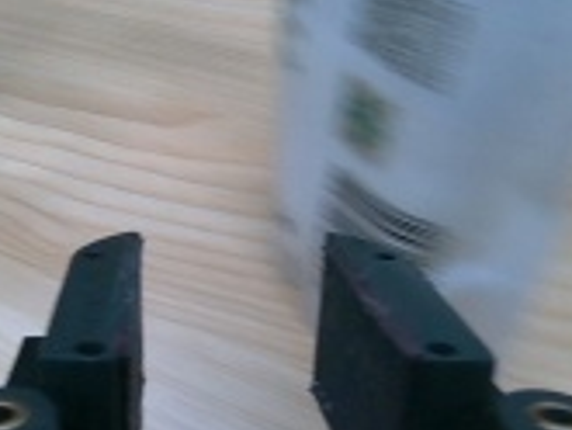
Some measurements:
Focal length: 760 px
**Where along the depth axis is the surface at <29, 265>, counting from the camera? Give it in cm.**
The depth is 18.2 cm.

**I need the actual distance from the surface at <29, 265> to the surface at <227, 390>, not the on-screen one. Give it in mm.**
62 mm

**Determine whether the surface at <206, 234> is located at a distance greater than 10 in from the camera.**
no

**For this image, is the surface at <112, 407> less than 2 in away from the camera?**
no

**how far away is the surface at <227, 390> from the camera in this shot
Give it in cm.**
The camera is 15.7 cm from the surface at <227, 390>.

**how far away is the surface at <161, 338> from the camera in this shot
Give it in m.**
It's roughly 0.167 m from the lens.

